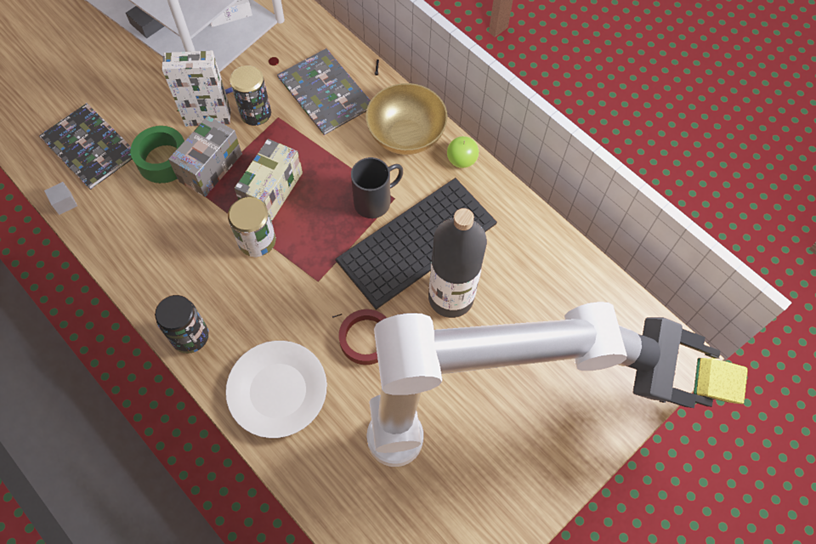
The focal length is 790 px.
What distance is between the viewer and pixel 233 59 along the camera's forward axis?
1.731 metres

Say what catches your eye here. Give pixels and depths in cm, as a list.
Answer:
- keyboard (406, 244): 152.3 cm
- book (325, 91): 168.7 cm

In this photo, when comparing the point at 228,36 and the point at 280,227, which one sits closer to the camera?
the point at 280,227

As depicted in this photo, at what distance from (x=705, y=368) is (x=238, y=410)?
2.619ft

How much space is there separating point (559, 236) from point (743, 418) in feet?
3.574

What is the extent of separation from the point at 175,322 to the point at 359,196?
0.414 metres

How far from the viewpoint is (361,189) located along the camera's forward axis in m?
1.470

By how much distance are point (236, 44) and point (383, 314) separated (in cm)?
73.2

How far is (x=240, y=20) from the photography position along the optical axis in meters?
1.771

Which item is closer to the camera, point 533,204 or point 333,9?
point 533,204

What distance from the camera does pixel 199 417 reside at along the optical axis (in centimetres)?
224.3

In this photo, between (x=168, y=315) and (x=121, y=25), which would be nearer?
(x=168, y=315)

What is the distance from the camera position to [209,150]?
152.8 centimetres

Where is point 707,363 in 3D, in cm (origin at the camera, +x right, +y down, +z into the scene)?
(49.3, 15.0, 129.2)

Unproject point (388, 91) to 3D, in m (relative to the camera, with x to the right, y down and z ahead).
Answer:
(-0.042, -0.376, 1.635)

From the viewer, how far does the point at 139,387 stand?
2.279 meters

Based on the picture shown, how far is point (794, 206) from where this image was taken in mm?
2565

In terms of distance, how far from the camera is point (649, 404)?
4.637 feet
